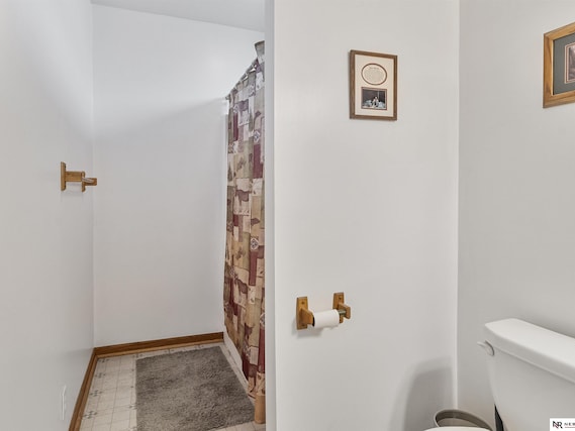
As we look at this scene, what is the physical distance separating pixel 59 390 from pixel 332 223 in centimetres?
140

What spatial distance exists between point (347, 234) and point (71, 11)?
1954 millimetres

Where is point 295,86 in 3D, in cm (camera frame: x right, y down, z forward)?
(3, -46, 123)

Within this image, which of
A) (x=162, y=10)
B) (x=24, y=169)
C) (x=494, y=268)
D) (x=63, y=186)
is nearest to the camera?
(x=24, y=169)

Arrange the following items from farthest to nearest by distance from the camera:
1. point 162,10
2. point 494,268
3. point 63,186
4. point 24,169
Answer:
point 162,10 > point 63,186 > point 494,268 > point 24,169

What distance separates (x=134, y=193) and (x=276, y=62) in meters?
2.03

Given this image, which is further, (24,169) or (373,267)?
(373,267)

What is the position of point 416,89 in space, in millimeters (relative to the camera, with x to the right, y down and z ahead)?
(522, -511, 1426)

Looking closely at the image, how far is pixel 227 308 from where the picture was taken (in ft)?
8.91

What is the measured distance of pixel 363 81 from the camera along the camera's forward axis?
4.33ft

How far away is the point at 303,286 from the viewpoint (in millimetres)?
1272

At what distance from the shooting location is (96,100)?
8.71ft

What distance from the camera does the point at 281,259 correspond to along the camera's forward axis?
4.04 ft

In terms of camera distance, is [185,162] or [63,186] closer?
[63,186]

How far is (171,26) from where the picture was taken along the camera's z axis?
2837 millimetres

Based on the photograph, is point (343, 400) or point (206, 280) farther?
point (206, 280)

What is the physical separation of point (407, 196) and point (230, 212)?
4.88 ft

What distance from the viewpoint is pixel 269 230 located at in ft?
4.12

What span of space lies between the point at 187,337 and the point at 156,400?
2.74ft

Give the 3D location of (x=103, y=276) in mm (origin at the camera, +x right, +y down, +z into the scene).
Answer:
(-1467, 483, 2711)

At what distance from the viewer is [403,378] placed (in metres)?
1.45

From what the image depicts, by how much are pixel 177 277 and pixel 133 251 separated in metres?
0.41

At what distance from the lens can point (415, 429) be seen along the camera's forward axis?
58.4 inches
